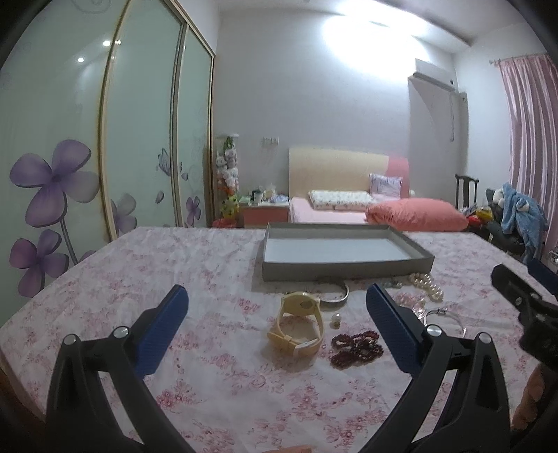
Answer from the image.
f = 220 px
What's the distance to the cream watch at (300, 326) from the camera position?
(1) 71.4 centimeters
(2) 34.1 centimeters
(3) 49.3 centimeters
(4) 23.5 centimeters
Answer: 4
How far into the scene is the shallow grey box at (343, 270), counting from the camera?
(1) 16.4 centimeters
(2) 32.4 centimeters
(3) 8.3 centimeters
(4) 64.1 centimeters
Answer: 2
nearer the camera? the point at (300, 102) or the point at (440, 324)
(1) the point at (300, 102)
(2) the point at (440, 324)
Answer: 2
